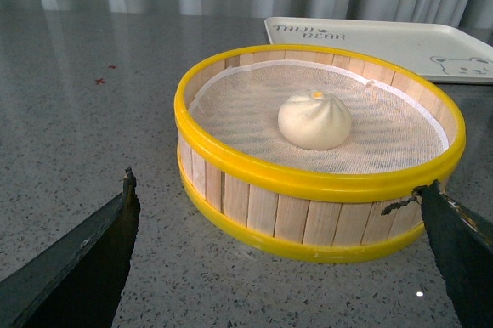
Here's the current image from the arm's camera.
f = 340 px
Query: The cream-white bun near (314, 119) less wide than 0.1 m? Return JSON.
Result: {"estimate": true}
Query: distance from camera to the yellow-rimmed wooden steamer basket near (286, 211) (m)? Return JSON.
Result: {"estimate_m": 0.191}
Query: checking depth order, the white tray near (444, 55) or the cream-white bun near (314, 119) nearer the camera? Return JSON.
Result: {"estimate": "cream-white bun"}
